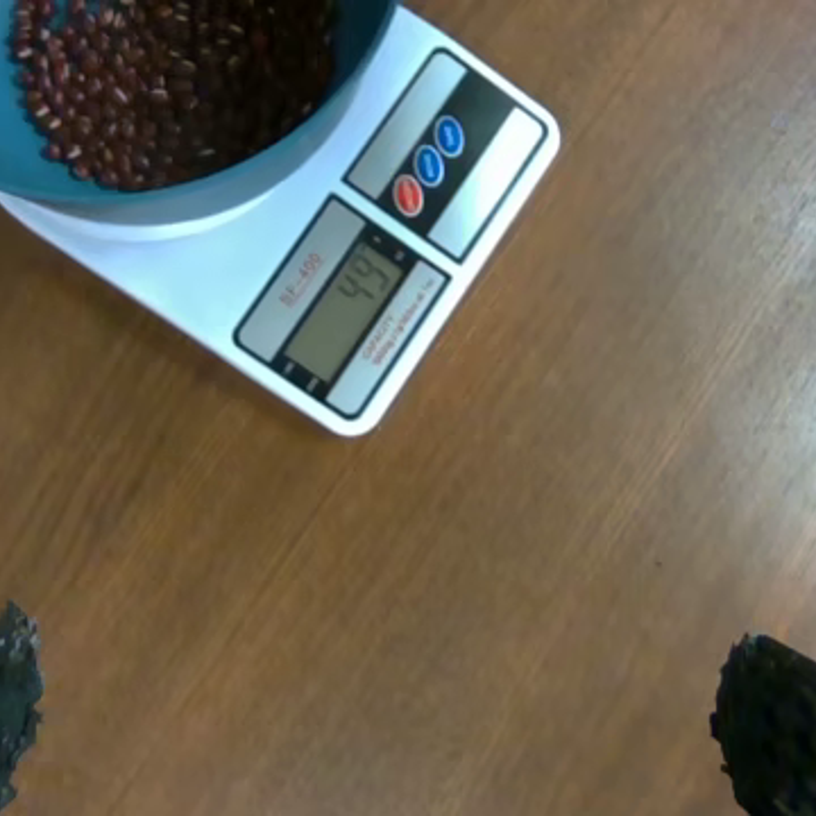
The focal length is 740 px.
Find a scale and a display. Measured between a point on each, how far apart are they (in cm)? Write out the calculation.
Scale: pixel (316, 284), depth: about 27.6 cm
Display: pixel (361, 286), depth: about 27.9 cm
Offset across the image: about 1.7 cm
Depth offset = 27.9 - 27.6 = 0.3 cm
Total distance = sqrt(offset across the image^2 + depth offset^2) = sqrt(1.7^2 + 0.3^2) = 1.7 cm
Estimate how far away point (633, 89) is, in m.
0.31
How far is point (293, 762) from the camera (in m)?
0.28
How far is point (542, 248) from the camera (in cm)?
30.3
